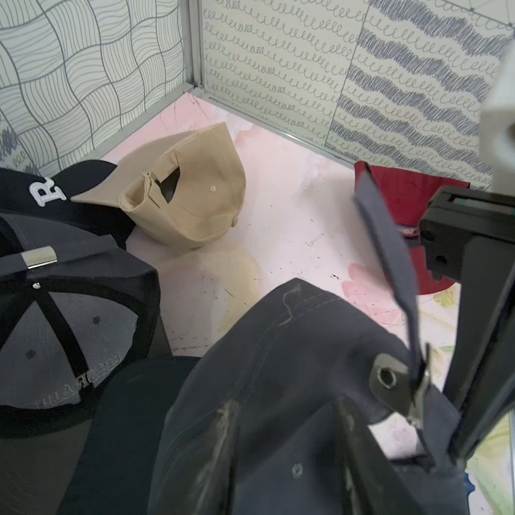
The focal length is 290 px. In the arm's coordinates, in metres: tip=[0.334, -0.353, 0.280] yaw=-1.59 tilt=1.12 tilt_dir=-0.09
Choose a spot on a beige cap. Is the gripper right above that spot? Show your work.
Beige cap: pixel (191, 220)
Spot straight below the gripper: (250, 460)
Gap right in the picture ≈ -0.111 m
Gap up in the picture ≈ 0.276 m
Picture right, in the arm's axes = (cos(yaw), sin(yaw)) = (cos(-1.59), sin(-1.59)) = (-0.019, -1.000)
Picture up, in the arm's axes = (-sin(yaw), cos(yaw)) = (1.000, -0.019)
Move = gap right · picture right + gap up · picture up = -0.111 · (-0.019, -1.000) + 0.276 · (1.000, -0.019) = (0.278, 0.106) m
Target = tip + move = (0.334, -0.353) + (0.278, 0.106) = (0.612, -0.247) m
Distance to move = √(0.278² + 0.106²) = 0.298 m
Lined up (within 0.02 m)? 0.298 ≥ 0.02, so no
